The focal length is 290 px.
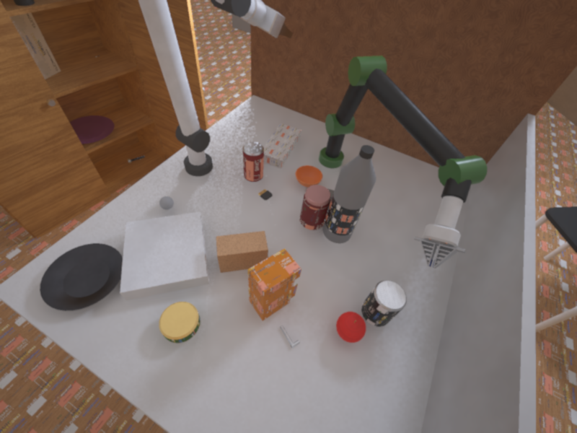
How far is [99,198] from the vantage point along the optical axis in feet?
5.480

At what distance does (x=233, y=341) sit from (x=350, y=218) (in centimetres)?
41.4

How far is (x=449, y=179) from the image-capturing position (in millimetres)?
682

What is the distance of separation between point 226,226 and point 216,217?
0.045 metres

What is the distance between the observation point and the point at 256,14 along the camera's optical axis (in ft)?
2.567

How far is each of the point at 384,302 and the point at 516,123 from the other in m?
0.733

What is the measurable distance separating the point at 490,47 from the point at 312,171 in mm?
606

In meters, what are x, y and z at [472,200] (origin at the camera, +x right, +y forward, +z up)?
(0.623, 0.991, 0.055)

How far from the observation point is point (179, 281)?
2.288 feet

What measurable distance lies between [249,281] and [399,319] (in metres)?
0.394

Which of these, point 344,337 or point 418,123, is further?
point 418,123

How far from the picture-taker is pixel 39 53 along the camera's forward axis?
1258mm

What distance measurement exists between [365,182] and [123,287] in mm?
609

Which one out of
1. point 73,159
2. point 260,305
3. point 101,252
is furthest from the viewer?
point 73,159

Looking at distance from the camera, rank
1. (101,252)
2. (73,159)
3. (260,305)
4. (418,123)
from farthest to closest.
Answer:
(73,159) → (101,252) → (418,123) → (260,305)

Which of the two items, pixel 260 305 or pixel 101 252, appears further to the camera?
pixel 101 252

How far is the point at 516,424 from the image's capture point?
37.3cm

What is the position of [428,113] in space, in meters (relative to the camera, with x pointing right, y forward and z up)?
(0.484, 1.009, 0.355)

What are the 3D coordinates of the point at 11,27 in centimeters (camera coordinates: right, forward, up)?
(-97.6, 103.1, 66.5)

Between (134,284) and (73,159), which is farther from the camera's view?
(73,159)

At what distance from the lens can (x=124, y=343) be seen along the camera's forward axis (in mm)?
643

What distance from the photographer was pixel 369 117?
44.24 inches

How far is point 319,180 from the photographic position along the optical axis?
0.990 metres
